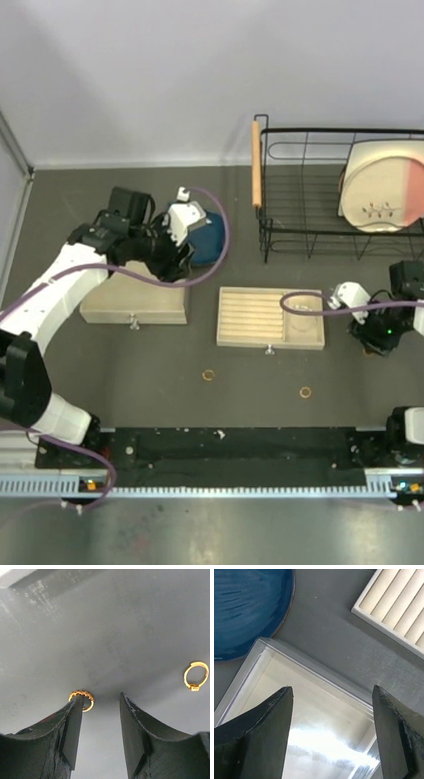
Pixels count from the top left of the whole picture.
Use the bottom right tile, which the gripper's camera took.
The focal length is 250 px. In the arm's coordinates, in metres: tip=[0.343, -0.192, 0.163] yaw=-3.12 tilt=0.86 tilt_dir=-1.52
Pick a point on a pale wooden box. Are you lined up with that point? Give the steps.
Pale wooden box: pixel (308, 750)
Spot straight below the gripper: (335, 681)
Offset right in the picture ≈ -0.030 m
Offset up in the picture ≈ -0.074 m
Picture right, in the arm's axes = (cos(yaw), sin(yaw)) = (cos(-3.12), sin(-3.12)) = (-1.000, -0.022)
Picture up, in the arm's axes = (-sin(yaw), cos(yaw)) = (0.022, -1.000)
Move = offset right · picture right + offset up · picture up = -0.030 · (-1.000, -0.022) + (-0.074) · (0.022, -1.000) = (0.028, 0.075) m
Goal = tip + move = (0.343, -0.192) + (0.028, 0.075) = (0.371, -0.117) m
Length of the move = √(0.028² + 0.075²) = 0.080 m
Lined up (within 0.02 m)? 0.080 ≥ 0.02, so no
